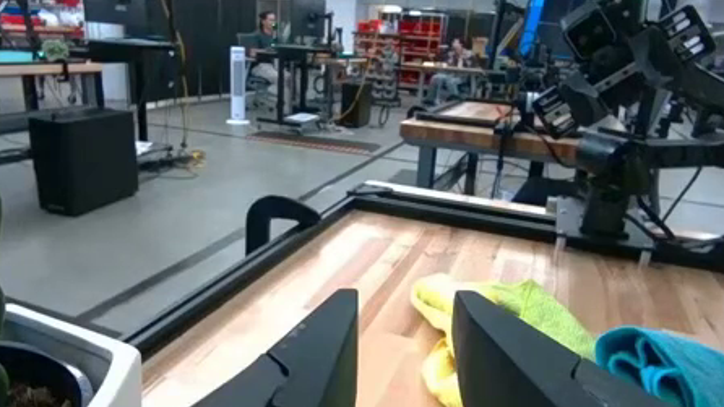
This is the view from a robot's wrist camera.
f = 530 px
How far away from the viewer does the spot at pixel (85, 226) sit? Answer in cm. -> 295.9 centimeters
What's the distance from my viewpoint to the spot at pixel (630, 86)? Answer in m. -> 0.611 meters
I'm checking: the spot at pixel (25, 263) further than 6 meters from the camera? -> no
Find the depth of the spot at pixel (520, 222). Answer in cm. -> 76.6 centimeters
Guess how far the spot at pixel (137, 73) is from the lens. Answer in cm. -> 386.2 centimeters
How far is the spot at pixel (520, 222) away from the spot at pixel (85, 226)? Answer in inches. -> 111.5 inches
